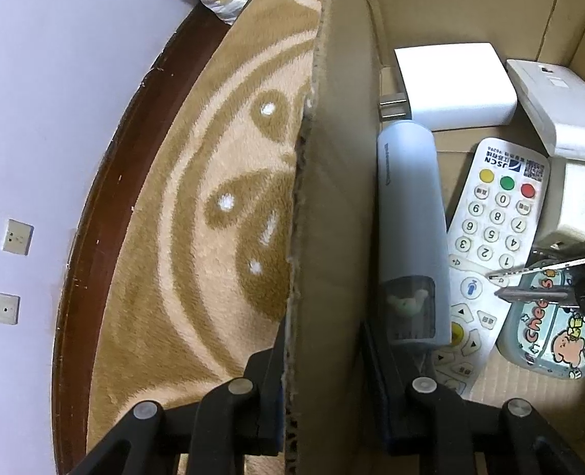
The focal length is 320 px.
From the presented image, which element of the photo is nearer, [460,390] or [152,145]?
[460,390]

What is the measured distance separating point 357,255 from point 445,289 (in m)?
0.04

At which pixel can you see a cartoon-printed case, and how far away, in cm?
(559, 336), 9.4 cm

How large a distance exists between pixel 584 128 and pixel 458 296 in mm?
94

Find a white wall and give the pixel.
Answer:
[26,115]

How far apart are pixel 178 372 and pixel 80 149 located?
86.0 centimetres

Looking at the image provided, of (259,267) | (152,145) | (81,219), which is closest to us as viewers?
(259,267)

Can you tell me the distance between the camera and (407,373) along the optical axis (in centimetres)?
8.1

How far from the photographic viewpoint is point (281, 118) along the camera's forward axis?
0.698 ft

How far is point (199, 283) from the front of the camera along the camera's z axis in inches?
8.06

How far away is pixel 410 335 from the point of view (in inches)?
4.20

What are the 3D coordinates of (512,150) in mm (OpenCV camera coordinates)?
(108, -45, 126)

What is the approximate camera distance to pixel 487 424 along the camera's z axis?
0.196ft

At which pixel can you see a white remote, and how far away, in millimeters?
(493, 238), 123 millimeters

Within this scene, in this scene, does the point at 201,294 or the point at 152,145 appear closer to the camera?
the point at 201,294

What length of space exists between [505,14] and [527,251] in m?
0.13

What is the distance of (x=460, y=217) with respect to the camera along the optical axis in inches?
5.24

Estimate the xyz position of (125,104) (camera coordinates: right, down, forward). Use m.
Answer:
(-0.543, -0.422, 0.844)

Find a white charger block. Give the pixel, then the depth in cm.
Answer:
[456,84], 13.3 cm

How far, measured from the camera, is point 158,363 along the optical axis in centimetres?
20.2

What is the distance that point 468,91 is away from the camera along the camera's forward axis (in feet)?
0.43
